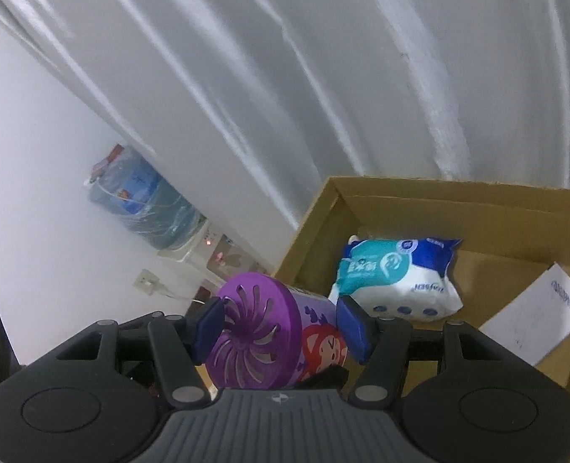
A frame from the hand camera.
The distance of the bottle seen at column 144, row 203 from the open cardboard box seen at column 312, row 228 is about 802 mm.
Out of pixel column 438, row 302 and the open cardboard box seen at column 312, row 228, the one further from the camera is the open cardboard box seen at column 312, row 228.
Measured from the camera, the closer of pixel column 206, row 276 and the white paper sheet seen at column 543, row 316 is the white paper sheet seen at column 543, row 316.
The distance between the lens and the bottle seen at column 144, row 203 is 942 mm.
